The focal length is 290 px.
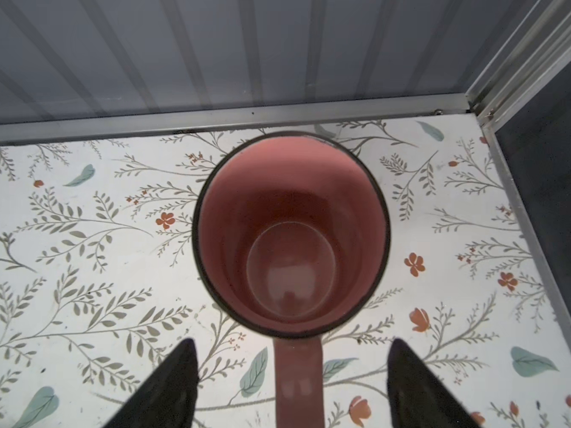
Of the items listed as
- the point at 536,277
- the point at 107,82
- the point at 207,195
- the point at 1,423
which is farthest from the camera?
the point at 107,82

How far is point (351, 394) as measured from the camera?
206mm

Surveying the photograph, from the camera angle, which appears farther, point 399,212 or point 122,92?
point 122,92

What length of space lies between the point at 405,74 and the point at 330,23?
103 millimetres

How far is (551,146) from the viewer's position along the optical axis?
0.832 feet

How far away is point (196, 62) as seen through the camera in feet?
0.79

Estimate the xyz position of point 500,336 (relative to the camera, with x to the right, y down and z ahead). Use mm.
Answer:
(162, 85, 214)

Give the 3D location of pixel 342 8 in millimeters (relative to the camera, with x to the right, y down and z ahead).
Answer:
(44, -146, 206)

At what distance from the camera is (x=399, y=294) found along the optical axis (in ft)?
0.73

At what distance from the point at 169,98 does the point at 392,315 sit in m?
0.27

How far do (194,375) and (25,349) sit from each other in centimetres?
20.0

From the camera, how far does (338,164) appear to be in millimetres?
140

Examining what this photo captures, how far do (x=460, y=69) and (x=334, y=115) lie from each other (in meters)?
0.13

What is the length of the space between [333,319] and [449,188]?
194 millimetres

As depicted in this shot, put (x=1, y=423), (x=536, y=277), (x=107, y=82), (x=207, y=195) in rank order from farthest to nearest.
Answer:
(x=107, y=82) > (x=536, y=277) > (x=1, y=423) > (x=207, y=195)

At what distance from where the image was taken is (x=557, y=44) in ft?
0.74

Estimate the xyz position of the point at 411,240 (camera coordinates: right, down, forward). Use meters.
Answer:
(0.105, 0.020, 0.236)

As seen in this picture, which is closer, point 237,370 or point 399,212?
point 237,370

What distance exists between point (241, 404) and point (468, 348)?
16.8cm

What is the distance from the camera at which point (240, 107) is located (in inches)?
11.60

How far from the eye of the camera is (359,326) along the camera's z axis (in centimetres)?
21.8

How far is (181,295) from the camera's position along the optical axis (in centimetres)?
22.6
